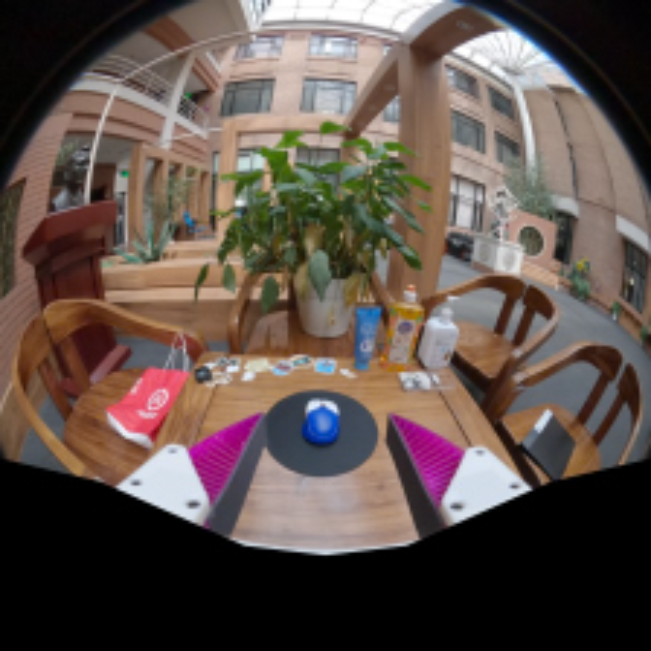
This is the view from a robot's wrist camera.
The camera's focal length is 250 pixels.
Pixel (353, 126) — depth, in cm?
Approximately 321.6 centimetres
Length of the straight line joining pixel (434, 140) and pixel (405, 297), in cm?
Approximately 143.4 centimetres
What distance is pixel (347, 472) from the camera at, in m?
Approximately 0.359 metres
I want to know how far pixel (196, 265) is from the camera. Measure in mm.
Approximately 1890 millimetres
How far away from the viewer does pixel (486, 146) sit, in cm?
Approximately 513.6 centimetres
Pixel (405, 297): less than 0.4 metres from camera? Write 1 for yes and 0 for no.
0
